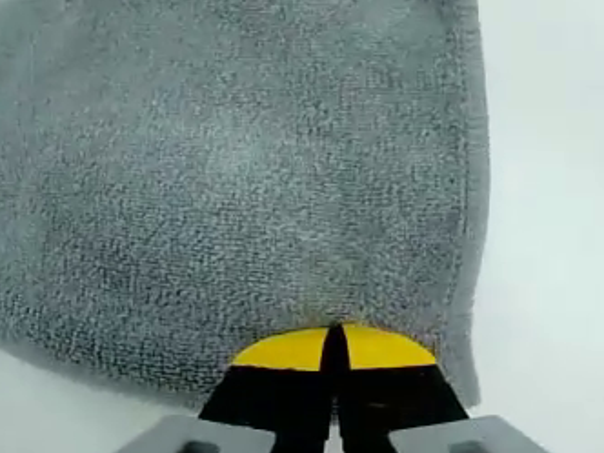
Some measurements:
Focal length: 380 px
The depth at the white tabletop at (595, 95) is 12.8 cm.
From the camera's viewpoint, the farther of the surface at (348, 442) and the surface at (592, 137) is the surface at (592, 137).
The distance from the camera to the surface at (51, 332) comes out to 12.4 cm.
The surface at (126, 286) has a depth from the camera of 12.3 cm.
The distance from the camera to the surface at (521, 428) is 12.2 cm.
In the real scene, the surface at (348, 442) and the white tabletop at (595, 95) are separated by 16.7 cm, point to point.
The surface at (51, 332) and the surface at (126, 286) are 4.3 cm apart.
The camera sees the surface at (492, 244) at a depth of 12.8 cm.
